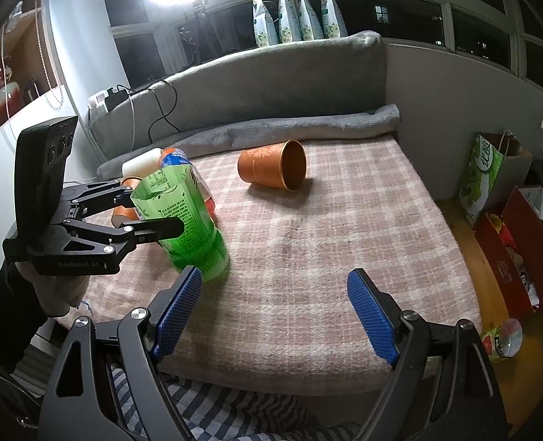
[request] Determine whether point [262, 241] is located at a distance greater than 19 centimetres from the camera.
[reply] Yes.
[request] the orange paper cup at [273, 164] or the folded grey blanket at [289, 129] nearer to camera
[reply] The orange paper cup.
[request] Need depth of point [154, 166] from the camera. Don't use digits.
[reply] Forty-one centimetres.
[request] How far from the camera would you say point [431, 243] is? Don't use digits.
[reply] Twenty centimetres.
